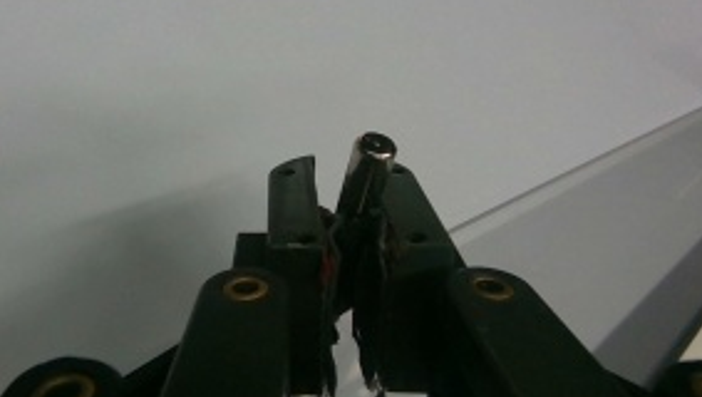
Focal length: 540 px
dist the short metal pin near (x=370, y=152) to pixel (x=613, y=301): 5 inches
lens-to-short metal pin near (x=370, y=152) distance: 3 inches
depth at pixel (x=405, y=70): 8 inches
